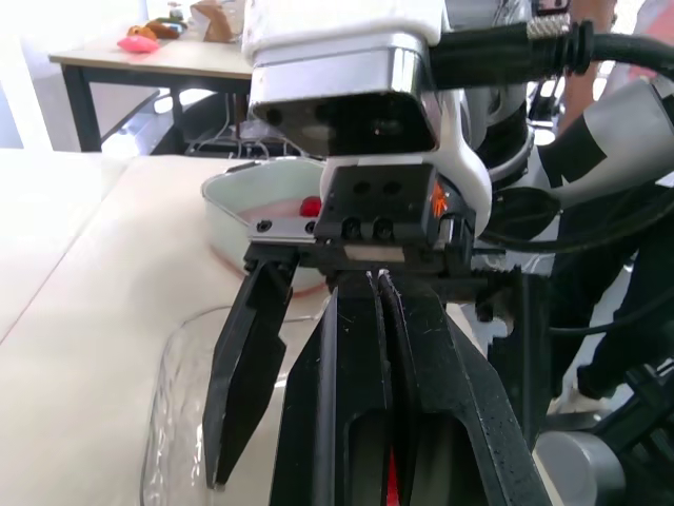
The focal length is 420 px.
Depth comparison of the spot at (537,143) and the spot at (272,46): the farther is the spot at (537,143).
Depth comparison of the spot at (611,154) and the spot at (299,252): the farther is the spot at (611,154).
Depth comparison of the spot at (523,105) and the spot at (292,101): the farther is the spot at (523,105).
In camera coordinates, the spot at (641,175) has a depth of 26.9 centimetres.
In the real scene, the spot at (272,46) and the spot at (537,143) are separated by 25.9 centimetres, point to point.
